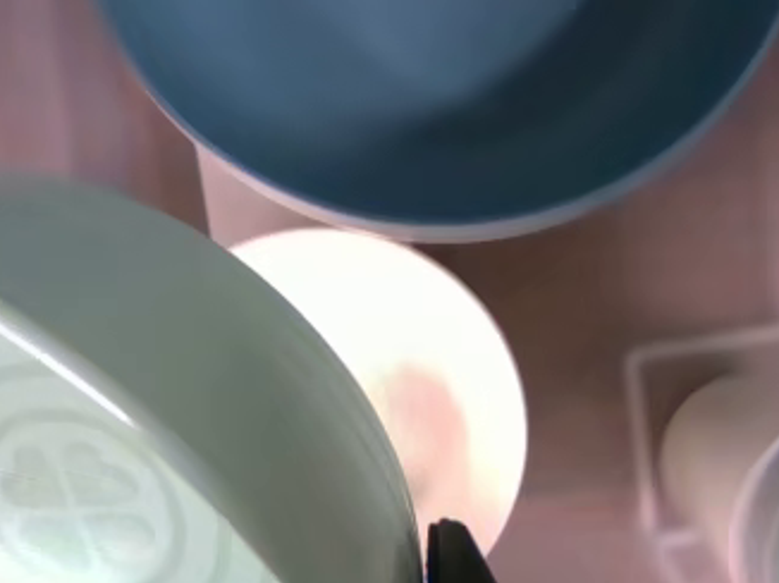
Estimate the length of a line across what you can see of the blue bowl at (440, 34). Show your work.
Real size: about 18.0 cm
Opposite edges: (125, 48), (763, 48)
Size in the image = 763 - 125 = 638 px
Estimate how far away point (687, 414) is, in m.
0.279
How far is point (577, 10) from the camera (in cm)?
25.5
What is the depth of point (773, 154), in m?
0.293
